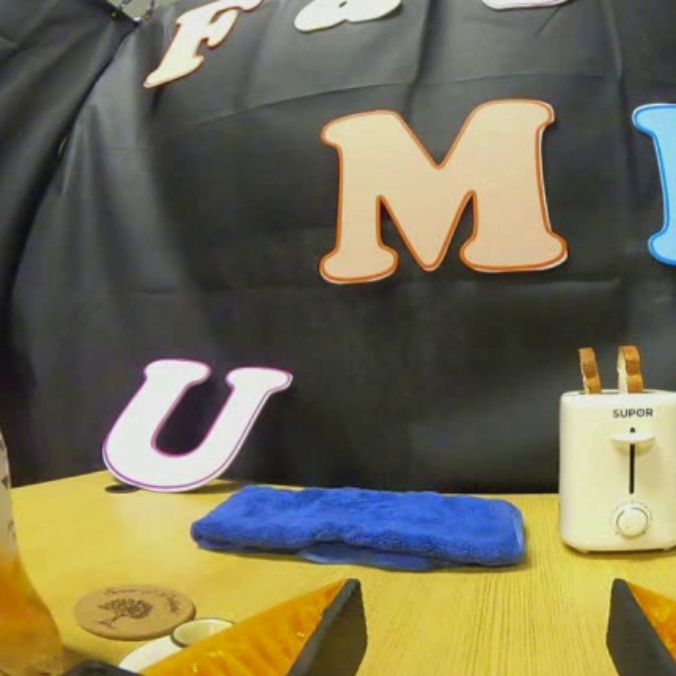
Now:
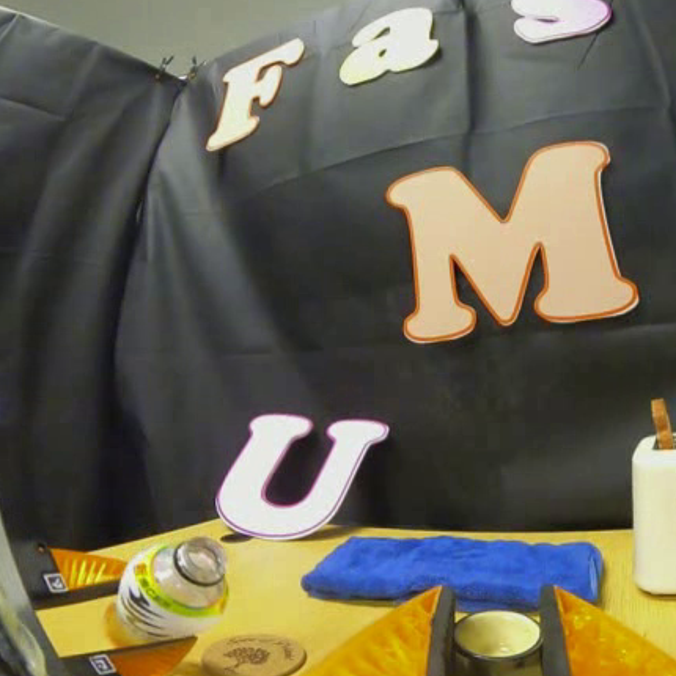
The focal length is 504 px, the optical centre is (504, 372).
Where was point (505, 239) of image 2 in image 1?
[437, 185]
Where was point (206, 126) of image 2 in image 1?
[149, 64]
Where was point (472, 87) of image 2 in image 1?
[426, 42]
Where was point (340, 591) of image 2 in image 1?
[234, 540]
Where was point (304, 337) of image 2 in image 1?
[212, 277]
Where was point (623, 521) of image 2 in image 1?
[543, 479]
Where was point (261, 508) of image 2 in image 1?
[150, 457]
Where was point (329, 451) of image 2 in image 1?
[226, 400]
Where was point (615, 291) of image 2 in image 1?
[544, 245]
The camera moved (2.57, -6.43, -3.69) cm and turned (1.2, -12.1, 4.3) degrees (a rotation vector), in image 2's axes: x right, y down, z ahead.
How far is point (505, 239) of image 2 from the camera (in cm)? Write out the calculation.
In image 1: (437, 185)
Lens distortion: too large to triangulate
Depth by eye ≈ 76.8 cm
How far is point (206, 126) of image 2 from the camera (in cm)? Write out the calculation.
In image 1: (149, 64)
Lens distortion: too large to triangulate
Depth by eye ≈ 105.1 cm
